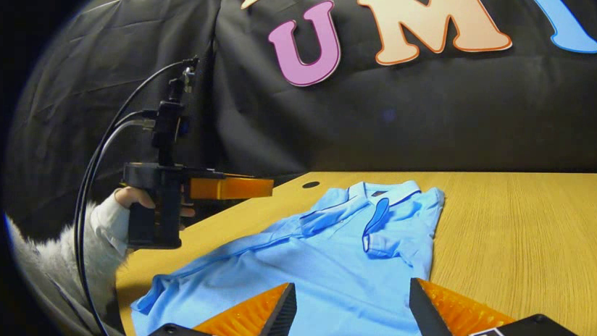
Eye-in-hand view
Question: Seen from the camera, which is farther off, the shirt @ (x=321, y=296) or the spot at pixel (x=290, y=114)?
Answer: The spot at pixel (x=290, y=114) sits farther back.

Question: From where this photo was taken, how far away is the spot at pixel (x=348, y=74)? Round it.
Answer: Close to 62 cm.

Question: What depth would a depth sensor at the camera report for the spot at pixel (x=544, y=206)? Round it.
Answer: 22 cm or so.

